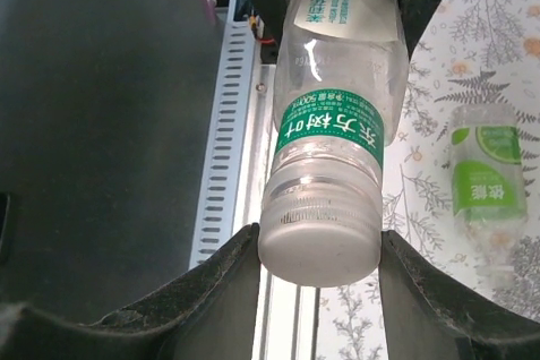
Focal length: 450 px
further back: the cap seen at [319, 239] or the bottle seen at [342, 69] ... The bottle
